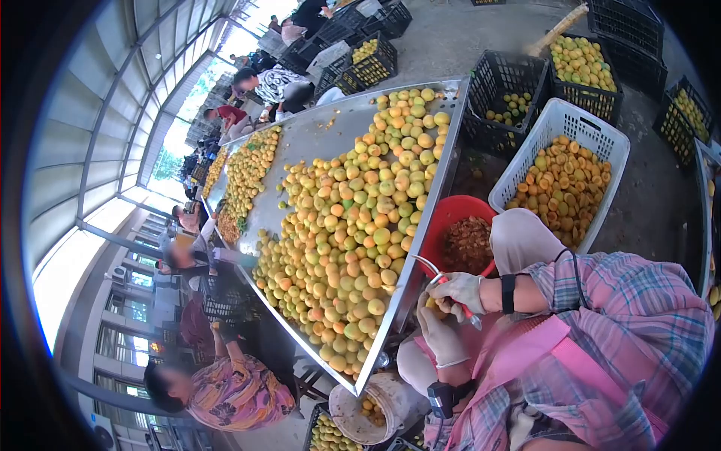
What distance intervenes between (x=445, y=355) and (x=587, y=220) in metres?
0.700

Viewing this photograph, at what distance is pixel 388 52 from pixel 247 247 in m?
1.846

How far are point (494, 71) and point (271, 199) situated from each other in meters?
1.440

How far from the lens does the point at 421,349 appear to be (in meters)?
0.479

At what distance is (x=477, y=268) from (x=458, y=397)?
0.536m

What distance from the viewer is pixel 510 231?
1.363ft

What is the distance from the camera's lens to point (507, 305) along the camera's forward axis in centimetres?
32.6

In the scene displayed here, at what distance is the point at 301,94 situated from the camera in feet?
5.823

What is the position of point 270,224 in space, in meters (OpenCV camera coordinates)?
(-0.607, -0.016, 1.186)

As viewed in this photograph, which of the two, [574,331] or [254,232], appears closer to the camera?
[574,331]

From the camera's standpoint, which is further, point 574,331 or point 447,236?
point 447,236

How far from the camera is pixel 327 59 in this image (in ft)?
6.800

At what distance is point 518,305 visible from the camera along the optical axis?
31.7 cm

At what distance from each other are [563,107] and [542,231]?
59.4 centimetres

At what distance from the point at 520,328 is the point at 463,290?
0.138m

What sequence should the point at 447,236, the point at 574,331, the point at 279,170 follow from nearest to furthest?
the point at 574,331, the point at 447,236, the point at 279,170

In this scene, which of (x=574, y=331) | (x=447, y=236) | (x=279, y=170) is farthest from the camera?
(x=279, y=170)

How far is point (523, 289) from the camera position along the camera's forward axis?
30.7 centimetres

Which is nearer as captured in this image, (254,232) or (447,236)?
(447,236)

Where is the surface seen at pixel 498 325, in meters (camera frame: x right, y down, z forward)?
(0.271, 0.223, 0.441)

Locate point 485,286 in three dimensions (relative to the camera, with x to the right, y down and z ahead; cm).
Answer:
(17.6, 9.7, 34.3)

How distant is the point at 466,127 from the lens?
91.4 centimetres

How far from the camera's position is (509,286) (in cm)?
32.4
